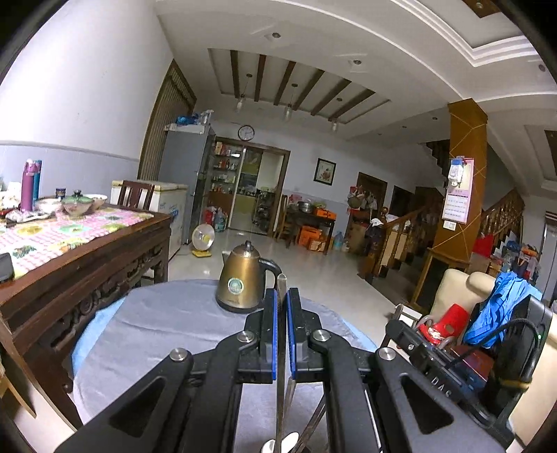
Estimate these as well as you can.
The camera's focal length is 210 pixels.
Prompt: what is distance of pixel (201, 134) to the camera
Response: 103.8 in

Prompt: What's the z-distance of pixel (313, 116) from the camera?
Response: 150.8 in

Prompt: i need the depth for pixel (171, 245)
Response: 90.2 in

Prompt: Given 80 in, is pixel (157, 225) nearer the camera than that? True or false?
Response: true

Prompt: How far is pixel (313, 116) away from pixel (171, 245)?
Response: 141.9 in

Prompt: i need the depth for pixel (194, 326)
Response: 21.5 in

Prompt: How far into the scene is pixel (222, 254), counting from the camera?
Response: 28.1 in

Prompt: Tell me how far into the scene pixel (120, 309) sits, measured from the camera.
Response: 19.1 in

